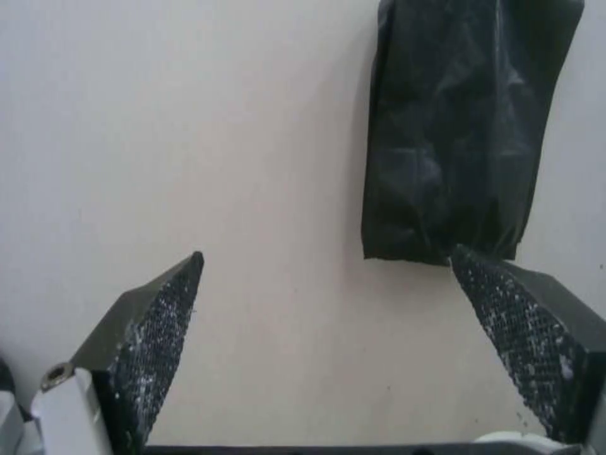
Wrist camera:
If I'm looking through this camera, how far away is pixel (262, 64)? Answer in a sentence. It's about 42.0 cm away.
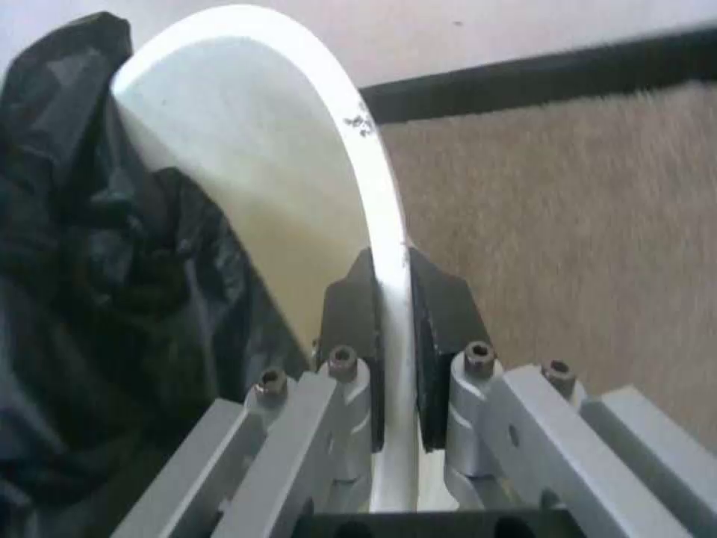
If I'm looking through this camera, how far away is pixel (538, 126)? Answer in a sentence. It's about 40.7 cm away.
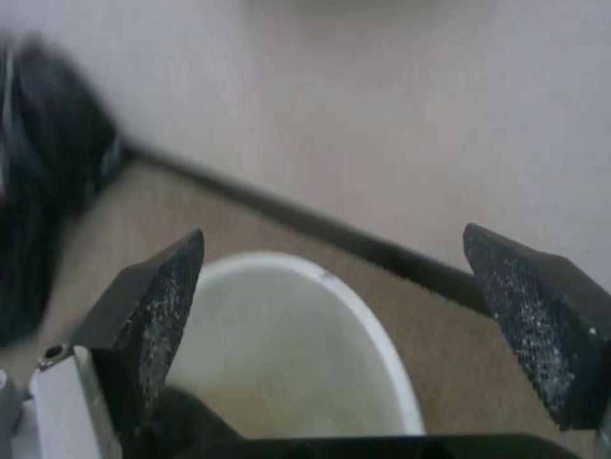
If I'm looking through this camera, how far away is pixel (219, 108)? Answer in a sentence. It's about 51.0 cm away.
